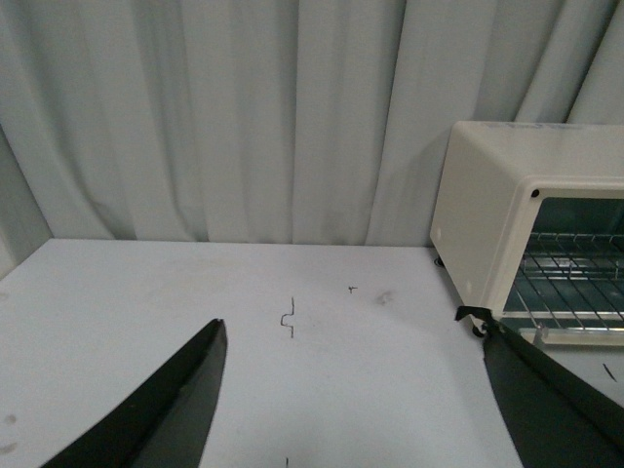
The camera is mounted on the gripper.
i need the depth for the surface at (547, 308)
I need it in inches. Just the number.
17.2

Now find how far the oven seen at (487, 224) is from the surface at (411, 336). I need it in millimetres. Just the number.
152

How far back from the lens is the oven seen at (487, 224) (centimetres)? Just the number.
39.2

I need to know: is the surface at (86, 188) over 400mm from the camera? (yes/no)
Yes

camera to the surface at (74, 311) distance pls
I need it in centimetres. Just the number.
47.0

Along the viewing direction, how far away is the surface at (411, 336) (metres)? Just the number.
0.447

